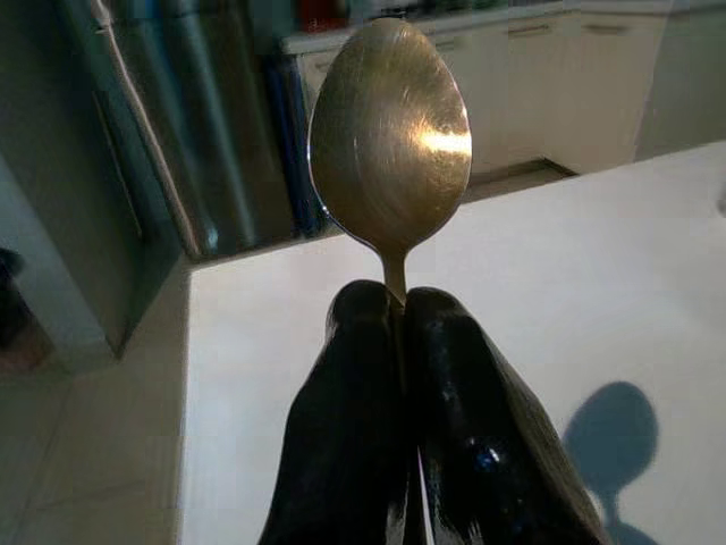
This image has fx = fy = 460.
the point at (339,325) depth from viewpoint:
7.9 cm
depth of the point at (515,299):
30.5 cm
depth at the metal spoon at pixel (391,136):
11.5 cm
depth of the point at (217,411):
25.1 cm
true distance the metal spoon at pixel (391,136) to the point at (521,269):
24.5 cm
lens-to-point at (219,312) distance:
32.6 cm
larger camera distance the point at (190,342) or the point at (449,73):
the point at (190,342)
